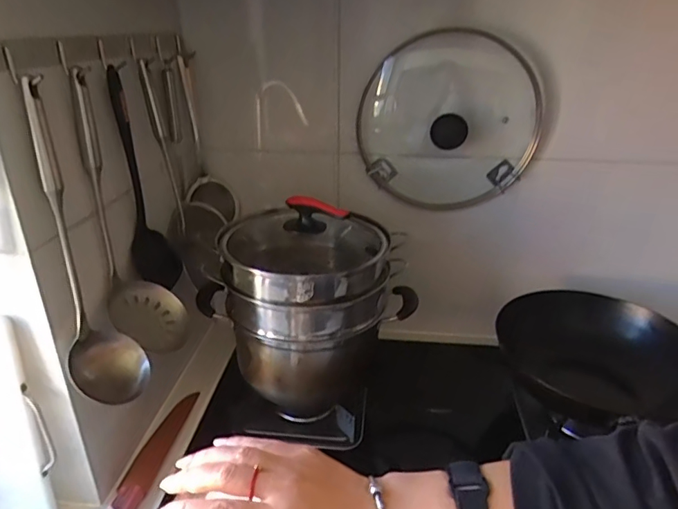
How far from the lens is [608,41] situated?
69.4 centimetres

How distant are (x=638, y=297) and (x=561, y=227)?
209mm

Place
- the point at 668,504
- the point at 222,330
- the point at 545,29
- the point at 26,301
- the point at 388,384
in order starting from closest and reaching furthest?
the point at 668,504 < the point at 26,301 < the point at 545,29 < the point at 222,330 < the point at 388,384

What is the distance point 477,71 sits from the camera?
93.0 centimetres

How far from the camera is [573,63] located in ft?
2.527

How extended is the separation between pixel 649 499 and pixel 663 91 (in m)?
0.703

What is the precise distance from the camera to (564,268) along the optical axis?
1156 mm

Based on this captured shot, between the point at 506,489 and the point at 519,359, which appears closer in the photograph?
the point at 506,489

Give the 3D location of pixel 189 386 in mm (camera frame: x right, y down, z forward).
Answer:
(-259, 228, 864)

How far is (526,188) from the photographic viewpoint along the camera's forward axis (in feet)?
3.064

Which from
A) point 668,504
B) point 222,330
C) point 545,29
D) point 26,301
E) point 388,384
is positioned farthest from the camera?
point 388,384

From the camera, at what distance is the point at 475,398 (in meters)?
0.997

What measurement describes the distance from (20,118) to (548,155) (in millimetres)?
779

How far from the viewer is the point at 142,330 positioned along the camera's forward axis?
671 millimetres

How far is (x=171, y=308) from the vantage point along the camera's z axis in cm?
70.5

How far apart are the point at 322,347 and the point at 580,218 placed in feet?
2.215

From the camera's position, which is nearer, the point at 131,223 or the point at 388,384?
the point at 131,223

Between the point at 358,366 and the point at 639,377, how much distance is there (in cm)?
49.0

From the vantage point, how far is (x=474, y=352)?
1.002m

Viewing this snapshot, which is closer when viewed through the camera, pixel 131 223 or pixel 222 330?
pixel 131 223

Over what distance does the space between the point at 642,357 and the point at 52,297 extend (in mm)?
853

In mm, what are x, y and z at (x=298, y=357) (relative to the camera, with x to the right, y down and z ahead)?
(-55, 140, 684)

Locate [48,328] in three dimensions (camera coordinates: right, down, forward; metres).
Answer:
(-0.318, 0.080, 0.546)
